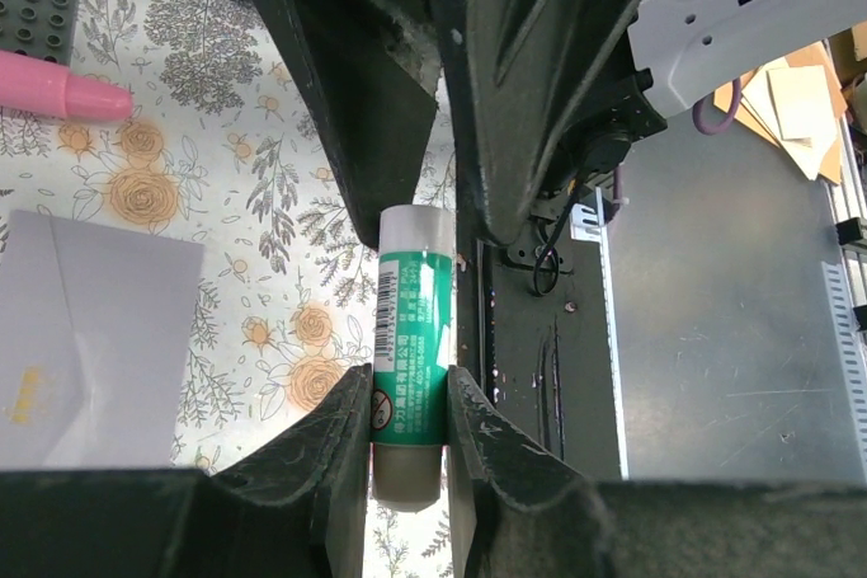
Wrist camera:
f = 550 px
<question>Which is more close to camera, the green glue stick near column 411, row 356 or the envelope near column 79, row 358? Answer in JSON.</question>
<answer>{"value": "green glue stick"}</answer>
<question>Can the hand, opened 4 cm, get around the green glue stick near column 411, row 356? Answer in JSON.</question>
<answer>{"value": true}</answer>
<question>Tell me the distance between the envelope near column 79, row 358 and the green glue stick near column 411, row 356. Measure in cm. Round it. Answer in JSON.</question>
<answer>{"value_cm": 28}</answer>
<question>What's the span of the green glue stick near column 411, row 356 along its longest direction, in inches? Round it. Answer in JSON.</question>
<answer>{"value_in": 3}</answer>
